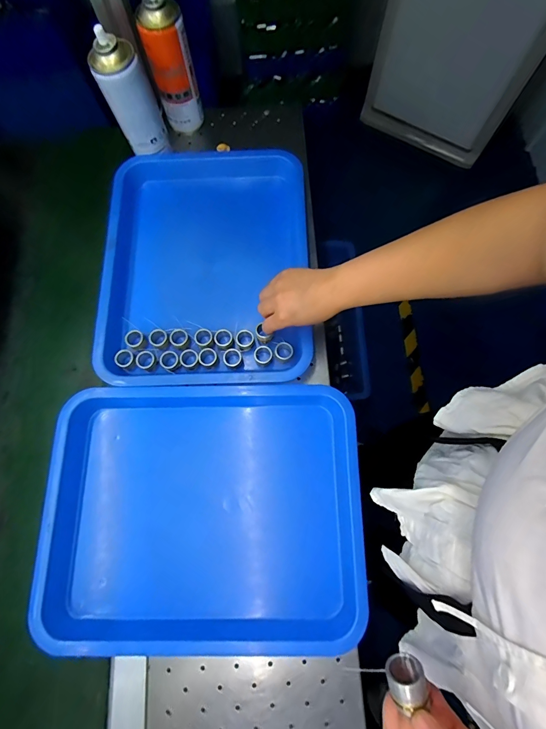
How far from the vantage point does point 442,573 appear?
28.9 cm

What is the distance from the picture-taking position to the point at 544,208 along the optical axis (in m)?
0.278

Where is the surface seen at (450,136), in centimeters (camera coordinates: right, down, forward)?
(73.8, -94.6, 142.5)

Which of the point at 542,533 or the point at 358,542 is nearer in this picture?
the point at 542,533

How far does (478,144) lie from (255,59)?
95.0 cm

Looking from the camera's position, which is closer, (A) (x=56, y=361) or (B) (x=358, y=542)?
(B) (x=358, y=542)

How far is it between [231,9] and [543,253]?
1.750 m

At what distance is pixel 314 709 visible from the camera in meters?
0.383

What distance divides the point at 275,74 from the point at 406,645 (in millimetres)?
1774

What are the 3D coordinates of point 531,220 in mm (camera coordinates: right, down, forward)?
(210, -117, 279)

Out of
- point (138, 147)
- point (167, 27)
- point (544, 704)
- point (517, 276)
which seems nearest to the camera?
point (544, 704)

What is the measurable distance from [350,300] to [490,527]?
0.854 feet

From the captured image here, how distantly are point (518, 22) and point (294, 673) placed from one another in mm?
1888

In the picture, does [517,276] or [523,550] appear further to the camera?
[517,276]

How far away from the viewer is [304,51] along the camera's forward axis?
133.2 centimetres

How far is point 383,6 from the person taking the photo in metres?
1.269

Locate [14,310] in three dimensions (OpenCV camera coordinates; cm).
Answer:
(-40.2, -8.4, 53.6)

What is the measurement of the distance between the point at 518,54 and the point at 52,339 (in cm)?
175.3

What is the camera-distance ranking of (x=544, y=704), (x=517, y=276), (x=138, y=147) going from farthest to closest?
(x=138, y=147)
(x=517, y=276)
(x=544, y=704)

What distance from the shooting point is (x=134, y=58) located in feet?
1.485

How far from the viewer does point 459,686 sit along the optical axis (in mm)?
274

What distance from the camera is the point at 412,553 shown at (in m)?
0.348

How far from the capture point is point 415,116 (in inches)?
57.13
